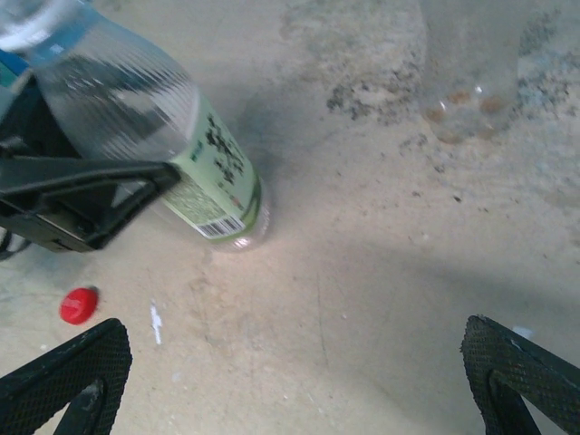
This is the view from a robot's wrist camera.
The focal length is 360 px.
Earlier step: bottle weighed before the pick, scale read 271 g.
As seen in the photo, which lies farther from the camera: the green-white label at (213, 177) or the point at (467, 91)?

point at (467, 91)

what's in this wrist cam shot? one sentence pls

A clear plastic bottle with a green label stands next to a black gripper on a worn, speckled grey-beige surface, with a small red cap-like object nearby and another clear container at the top right.

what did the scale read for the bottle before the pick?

271 g

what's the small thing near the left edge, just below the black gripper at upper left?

a red, cap-like object

Depth estimate for the red cap at (79, 304), please. Use centimetres. Leave out the unit.

29.0

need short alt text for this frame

Green-labelled bottle beside a black gripper on a stained, speckled surface.

